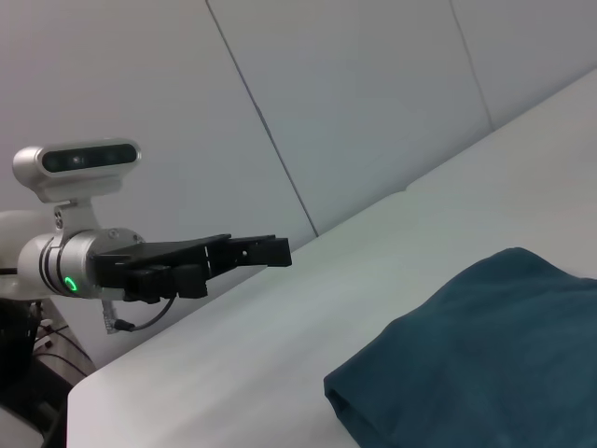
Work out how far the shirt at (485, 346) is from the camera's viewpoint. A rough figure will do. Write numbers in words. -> Forty-seven centimetres.
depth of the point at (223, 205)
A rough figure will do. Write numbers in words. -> Eighty-nine centimetres.
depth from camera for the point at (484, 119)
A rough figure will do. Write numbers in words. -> One hundred two centimetres.
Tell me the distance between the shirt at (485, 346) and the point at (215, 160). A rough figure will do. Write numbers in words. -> Fifty-three centimetres.
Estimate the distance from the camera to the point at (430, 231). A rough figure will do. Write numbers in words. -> Seventy-four centimetres.
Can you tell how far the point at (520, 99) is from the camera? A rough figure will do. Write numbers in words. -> One hundred three centimetres.
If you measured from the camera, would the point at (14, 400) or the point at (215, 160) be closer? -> The point at (215, 160).
